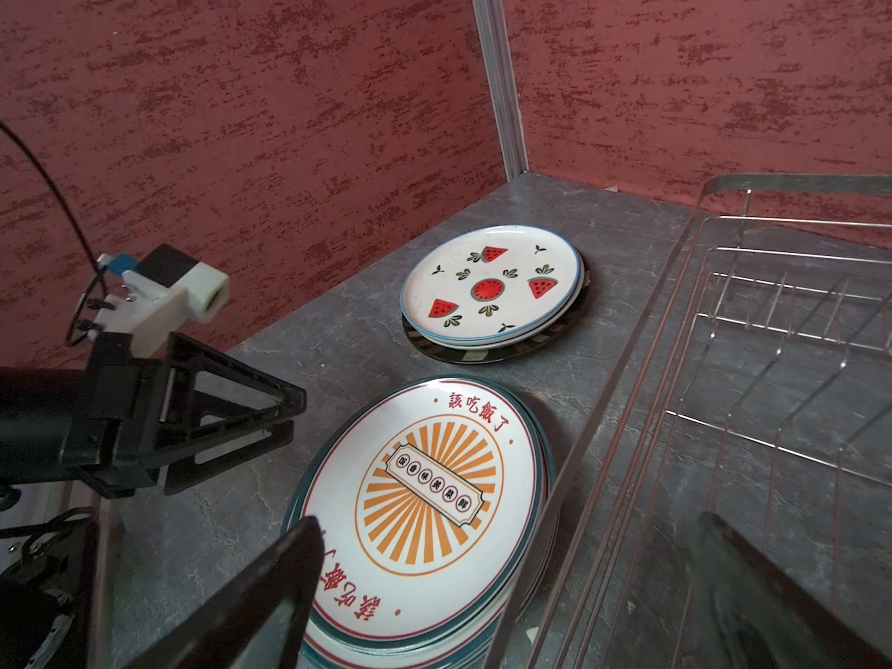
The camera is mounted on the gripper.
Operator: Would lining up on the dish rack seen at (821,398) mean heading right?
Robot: yes
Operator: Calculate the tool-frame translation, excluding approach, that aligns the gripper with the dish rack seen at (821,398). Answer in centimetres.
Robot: It's 24.9 centimetres right and 8.9 centimetres down in the gripper's frame.
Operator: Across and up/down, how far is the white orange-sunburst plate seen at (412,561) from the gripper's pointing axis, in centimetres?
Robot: Go 5.5 centimetres left and 15.2 centimetres down.
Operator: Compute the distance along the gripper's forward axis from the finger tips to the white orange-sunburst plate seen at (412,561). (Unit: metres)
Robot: 0.093 metres from the fingertips.
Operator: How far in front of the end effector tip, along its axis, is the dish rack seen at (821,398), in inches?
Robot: 6.7 inches along the approach axis.
